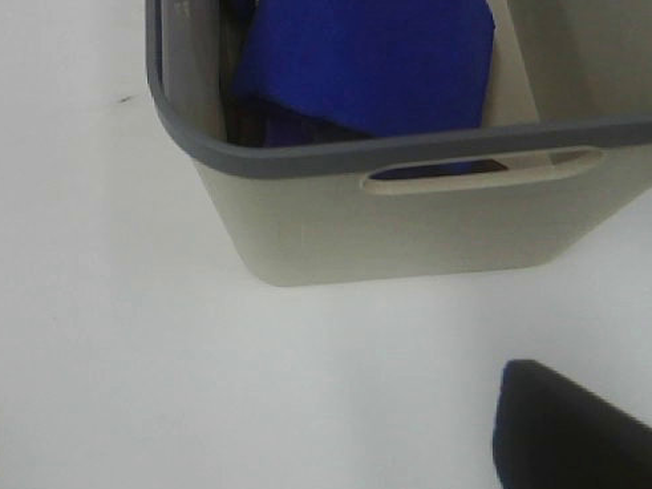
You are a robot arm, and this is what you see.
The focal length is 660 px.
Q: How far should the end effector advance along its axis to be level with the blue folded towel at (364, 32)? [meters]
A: 0.34 meters
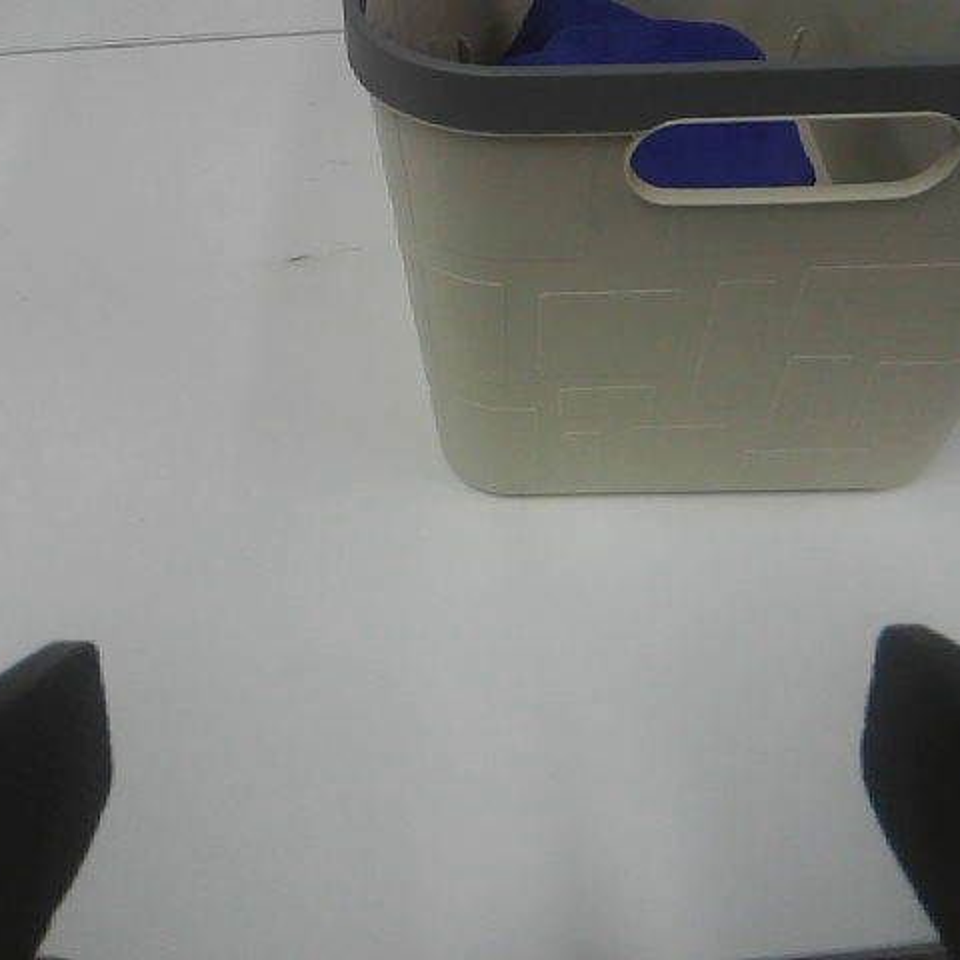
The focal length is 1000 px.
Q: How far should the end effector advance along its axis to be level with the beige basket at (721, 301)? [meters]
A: 0.22 meters
